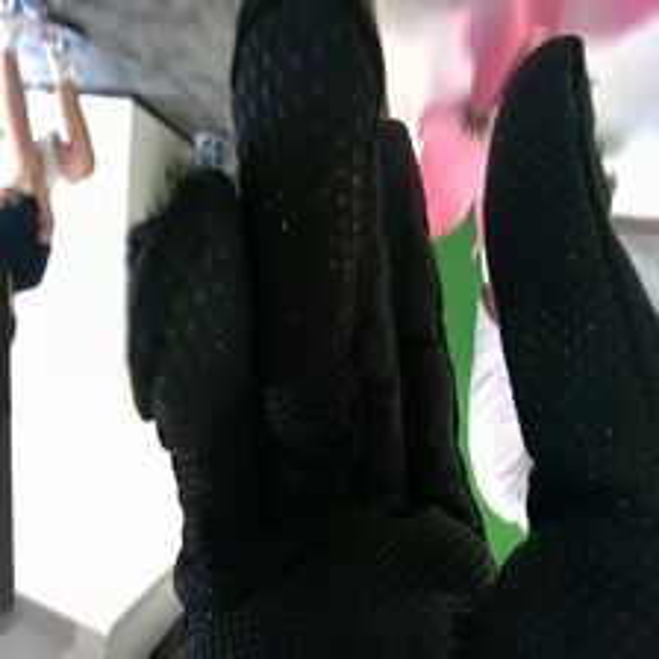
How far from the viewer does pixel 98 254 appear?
231.9cm

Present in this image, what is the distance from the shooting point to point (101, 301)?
7.561 ft

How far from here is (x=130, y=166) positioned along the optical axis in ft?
7.72

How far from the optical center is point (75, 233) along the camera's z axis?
2.32 metres

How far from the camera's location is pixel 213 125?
2.53m
